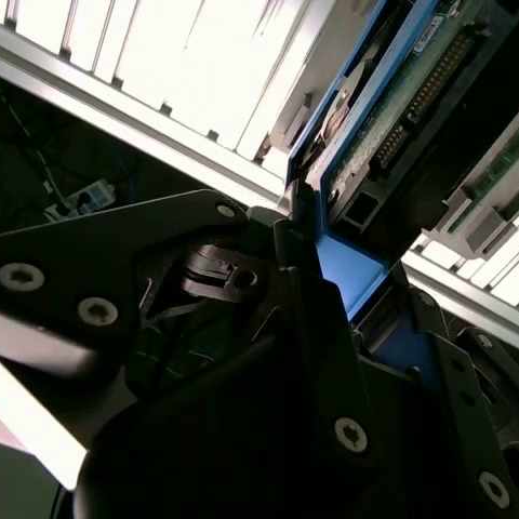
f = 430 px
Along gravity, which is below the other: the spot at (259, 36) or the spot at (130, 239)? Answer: The spot at (259, 36) is lower.
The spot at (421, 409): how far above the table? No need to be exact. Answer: Its height is 274 millimetres.
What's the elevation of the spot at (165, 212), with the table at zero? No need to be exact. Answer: It's 246 millimetres up.
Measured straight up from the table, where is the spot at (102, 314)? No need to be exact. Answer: It's 282 millimetres up.
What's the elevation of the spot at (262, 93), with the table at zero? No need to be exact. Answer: Its height is 0 millimetres.
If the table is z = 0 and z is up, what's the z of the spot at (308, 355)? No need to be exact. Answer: It's 278 millimetres up.
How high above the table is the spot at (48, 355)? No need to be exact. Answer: It's 289 millimetres up.
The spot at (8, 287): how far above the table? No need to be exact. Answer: Its height is 284 millimetres.
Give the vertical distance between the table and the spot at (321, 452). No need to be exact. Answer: It's 296 millimetres up.
